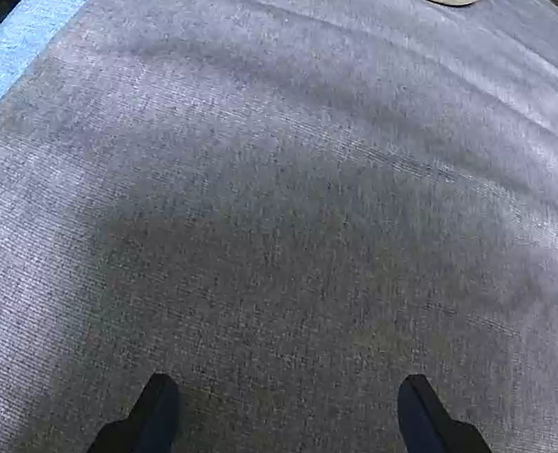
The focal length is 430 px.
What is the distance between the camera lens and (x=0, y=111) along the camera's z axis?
154 mm

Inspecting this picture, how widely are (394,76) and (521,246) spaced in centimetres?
11.7

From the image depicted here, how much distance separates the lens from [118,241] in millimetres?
140

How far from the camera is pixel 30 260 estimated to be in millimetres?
128

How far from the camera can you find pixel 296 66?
0.693ft

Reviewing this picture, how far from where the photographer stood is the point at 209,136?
173mm

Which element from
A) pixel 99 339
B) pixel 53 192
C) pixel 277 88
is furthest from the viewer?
pixel 277 88

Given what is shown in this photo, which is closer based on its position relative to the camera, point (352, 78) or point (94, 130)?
point (94, 130)

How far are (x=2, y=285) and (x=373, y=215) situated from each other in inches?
5.59

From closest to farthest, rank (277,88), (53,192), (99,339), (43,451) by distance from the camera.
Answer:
(43,451)
(99,339)
(53,192)
(277,88)

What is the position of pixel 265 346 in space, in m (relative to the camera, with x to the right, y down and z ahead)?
(-0.004, 0.038, 0.134)

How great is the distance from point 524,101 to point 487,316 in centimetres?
19.2

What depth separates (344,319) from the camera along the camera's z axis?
0.479 feet

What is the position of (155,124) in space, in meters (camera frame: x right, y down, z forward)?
(-0.050, -0.043, 0.170)

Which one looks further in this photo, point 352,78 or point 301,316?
point 352,78

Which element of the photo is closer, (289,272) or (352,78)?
(289,272)

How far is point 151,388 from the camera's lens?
0.321 ft

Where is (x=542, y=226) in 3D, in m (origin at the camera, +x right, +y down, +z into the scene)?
(0.141, -0.003, 0.201)

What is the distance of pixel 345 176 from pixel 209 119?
6.3 cm

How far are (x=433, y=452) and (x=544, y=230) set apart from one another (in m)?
0.17

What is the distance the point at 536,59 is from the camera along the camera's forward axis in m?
0.33

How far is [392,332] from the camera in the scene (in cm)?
14.8

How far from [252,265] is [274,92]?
0.09 meters
